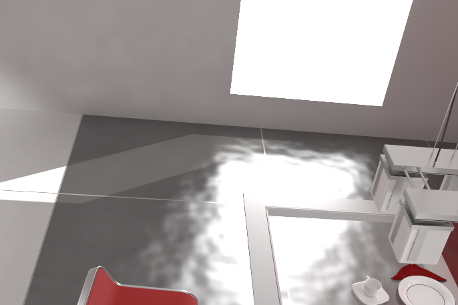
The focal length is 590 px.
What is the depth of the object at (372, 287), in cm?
216.8
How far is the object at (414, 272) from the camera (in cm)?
230.9
